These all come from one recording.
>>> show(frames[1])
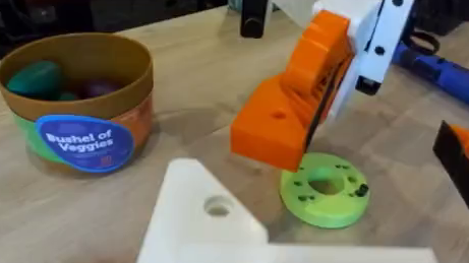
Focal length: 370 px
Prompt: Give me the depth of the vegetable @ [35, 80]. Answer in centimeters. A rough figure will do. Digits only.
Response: 36

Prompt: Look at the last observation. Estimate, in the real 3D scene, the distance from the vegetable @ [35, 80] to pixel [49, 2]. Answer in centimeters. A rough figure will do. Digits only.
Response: 92

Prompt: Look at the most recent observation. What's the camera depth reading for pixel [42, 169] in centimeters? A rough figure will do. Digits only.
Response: 39

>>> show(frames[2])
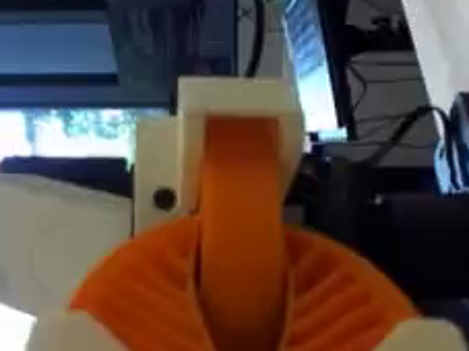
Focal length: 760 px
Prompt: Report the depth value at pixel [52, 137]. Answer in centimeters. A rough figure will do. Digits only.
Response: 409

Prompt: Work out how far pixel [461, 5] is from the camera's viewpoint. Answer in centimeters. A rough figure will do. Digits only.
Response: 53

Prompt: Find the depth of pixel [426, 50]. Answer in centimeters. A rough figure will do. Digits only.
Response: 61

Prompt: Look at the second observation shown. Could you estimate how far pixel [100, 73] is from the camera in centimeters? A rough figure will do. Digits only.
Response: 421

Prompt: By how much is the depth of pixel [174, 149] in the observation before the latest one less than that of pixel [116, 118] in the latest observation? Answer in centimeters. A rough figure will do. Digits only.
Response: 376

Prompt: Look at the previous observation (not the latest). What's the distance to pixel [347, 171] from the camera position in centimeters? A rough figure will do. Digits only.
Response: 37

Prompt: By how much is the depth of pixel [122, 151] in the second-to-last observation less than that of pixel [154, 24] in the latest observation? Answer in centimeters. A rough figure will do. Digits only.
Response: 206

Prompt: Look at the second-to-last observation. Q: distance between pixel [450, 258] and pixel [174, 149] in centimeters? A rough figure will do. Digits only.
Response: 29

